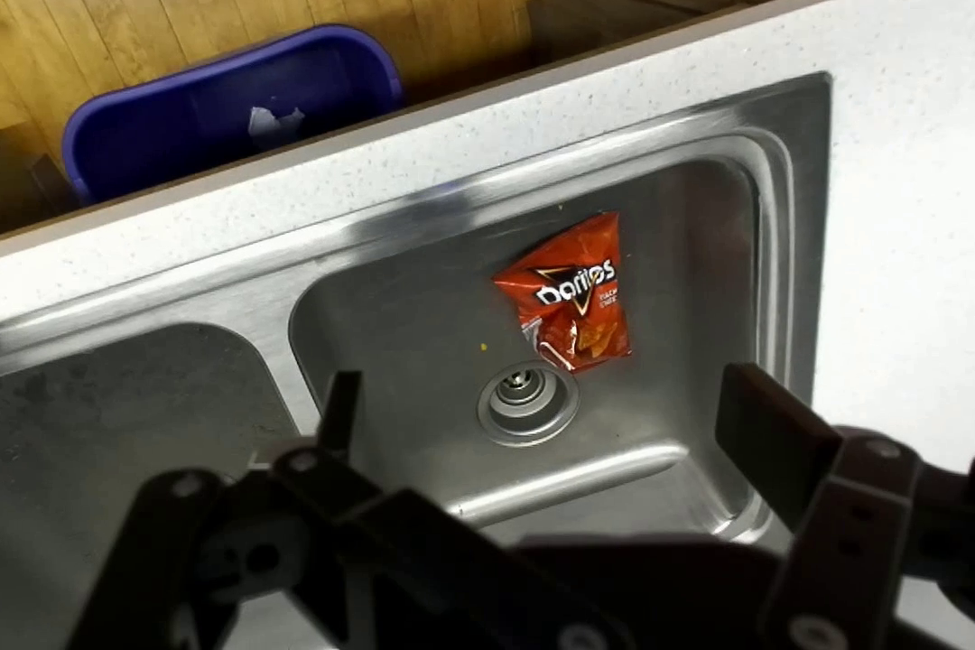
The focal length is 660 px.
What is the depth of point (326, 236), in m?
0.439
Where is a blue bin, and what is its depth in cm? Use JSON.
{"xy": [196, 126], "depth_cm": 99.3}
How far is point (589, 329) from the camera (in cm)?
60.1
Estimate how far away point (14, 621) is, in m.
0.664
